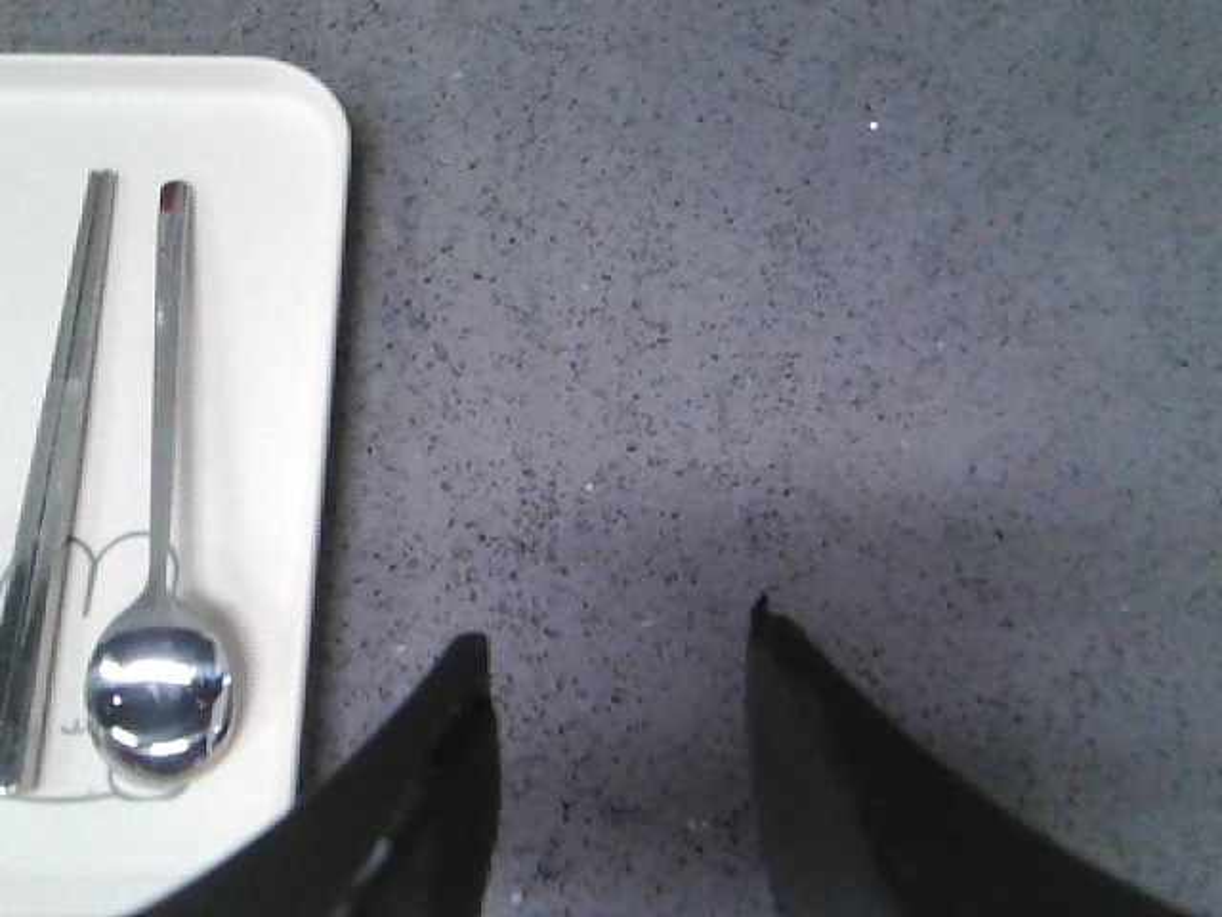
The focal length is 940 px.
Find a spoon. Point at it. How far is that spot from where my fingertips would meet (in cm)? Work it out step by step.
Where the fingertips would meet: pixel (629, 694), depth ≈ 11.7 cm
Spoon: pixel (159, 679), depth ≈ 24.1 cm
Forward = object depth - fingertip depth = 24.1 - 11.7 = 12.4 cm
Right of the fingertips ≈ -11.6 cm
Down from the fingertips ≈ 3.0 cm
Distance = √(forward² + right² + down²) = √(12.4² + (-11.6)² + 3.0²) = 17.2 cm
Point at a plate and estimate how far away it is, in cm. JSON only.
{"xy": [249, 128], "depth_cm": 31.2}
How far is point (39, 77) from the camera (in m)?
0.306
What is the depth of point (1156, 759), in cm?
25.7
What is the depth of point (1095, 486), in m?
0.284
